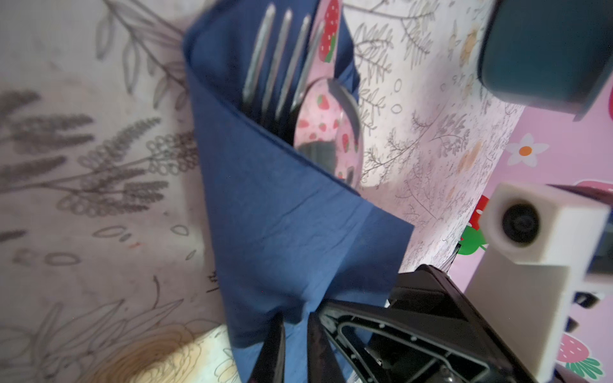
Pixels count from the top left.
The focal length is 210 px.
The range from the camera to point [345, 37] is 0.075 meters.
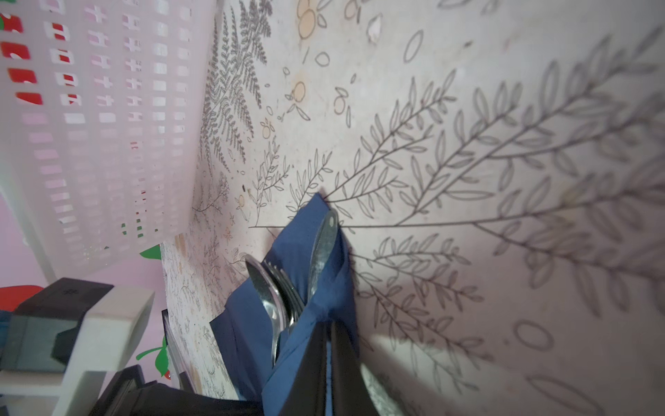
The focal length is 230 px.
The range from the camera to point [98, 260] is 0.203 meters.
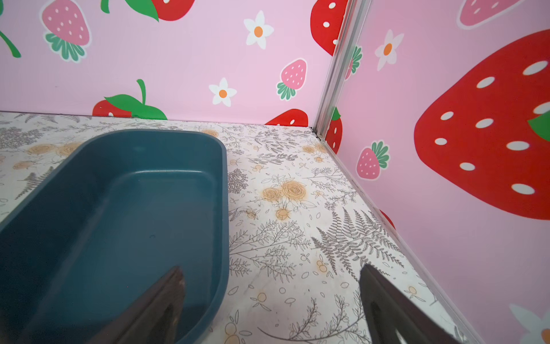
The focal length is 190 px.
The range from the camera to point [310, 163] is 0.391 meters.
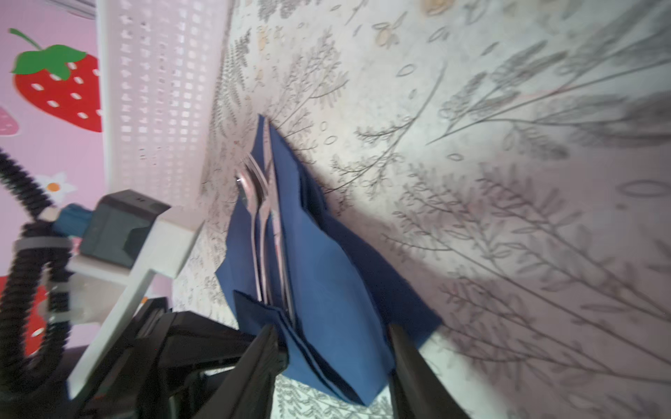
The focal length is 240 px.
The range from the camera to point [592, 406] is 0.068 meters.
